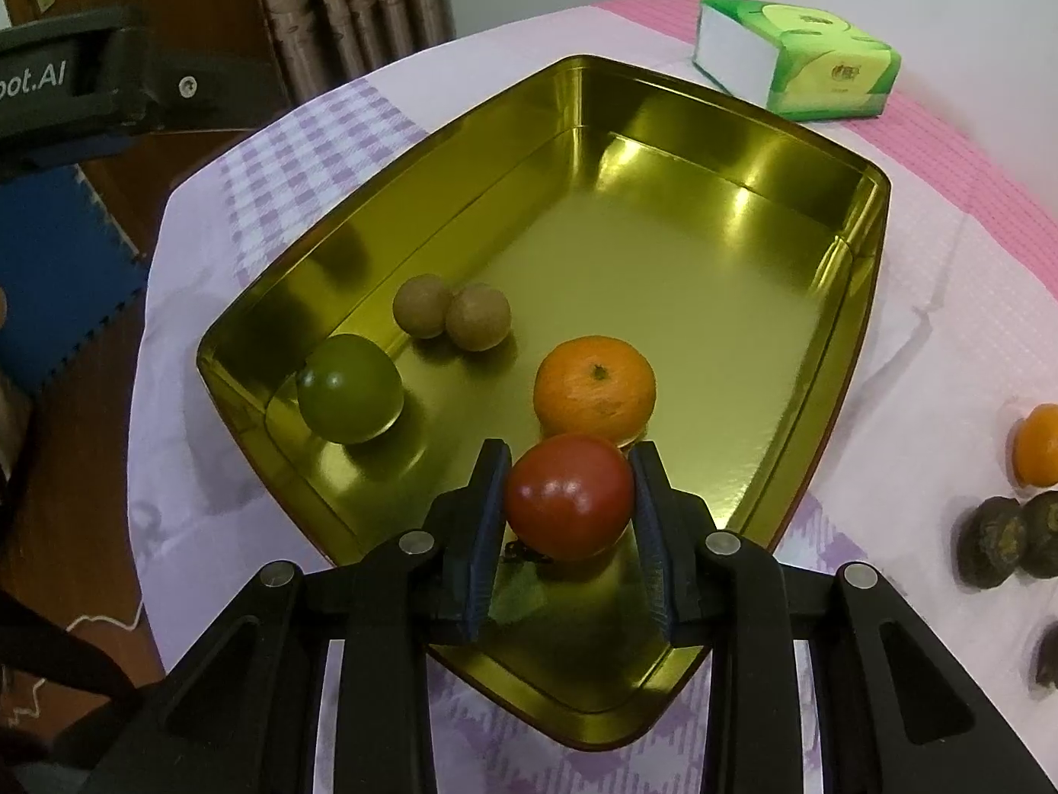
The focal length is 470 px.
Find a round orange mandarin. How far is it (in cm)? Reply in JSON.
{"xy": [592, 388], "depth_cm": 13.5}
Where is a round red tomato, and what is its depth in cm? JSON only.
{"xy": [568, 495], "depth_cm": 9.5}
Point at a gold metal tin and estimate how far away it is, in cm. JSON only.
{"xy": [717, 241], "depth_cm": 20.2}
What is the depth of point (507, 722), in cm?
10.3
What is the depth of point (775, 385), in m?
0.163
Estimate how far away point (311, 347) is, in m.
0.173
